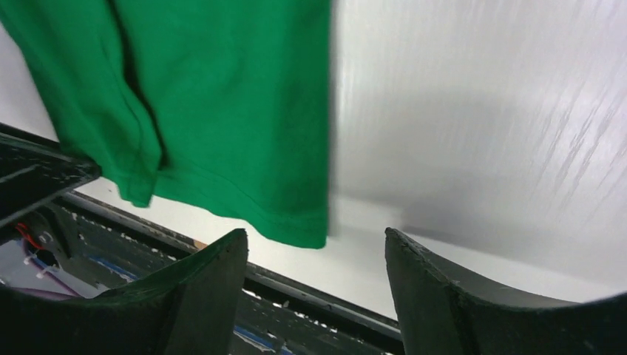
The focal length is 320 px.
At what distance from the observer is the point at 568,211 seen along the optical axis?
0.12 m

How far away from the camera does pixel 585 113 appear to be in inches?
3.98

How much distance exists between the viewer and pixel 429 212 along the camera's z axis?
0.471 feet

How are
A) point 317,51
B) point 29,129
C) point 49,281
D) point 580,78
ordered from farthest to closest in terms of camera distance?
1. point 49,281
2. point 29,129
3. point 317,51
4. point 580,78

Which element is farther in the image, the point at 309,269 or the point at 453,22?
the point at 309,269

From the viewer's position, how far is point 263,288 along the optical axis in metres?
0.25

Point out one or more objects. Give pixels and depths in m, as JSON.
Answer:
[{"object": "green cloth", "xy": [300, 229], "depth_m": 0.176}]

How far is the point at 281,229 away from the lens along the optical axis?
18.0 cm

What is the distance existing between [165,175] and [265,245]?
0.08 meters

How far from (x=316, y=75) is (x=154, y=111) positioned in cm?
10.5

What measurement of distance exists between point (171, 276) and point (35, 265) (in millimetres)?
522

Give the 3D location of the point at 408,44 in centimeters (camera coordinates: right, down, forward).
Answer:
(3.1, -4.8, 11.3)

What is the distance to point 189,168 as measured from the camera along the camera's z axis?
194mm

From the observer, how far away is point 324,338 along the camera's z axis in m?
0.24

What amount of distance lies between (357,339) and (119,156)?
0.651 feet

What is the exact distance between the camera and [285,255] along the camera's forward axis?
203mm

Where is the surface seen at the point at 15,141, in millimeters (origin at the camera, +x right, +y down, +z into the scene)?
(-180, -24, 187)

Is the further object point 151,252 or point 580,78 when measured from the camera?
point 151,252
